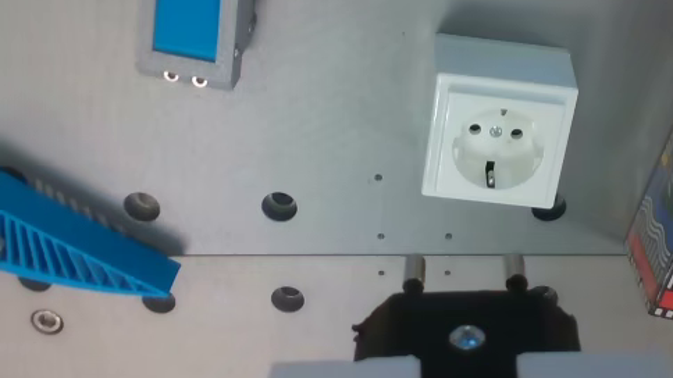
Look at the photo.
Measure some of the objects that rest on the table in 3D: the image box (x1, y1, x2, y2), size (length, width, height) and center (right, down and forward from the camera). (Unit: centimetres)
- white power socket: [423, 35, 577, 208], [6.2, 6.0, 4.9], [7.3, -3.3, 37.6] cm

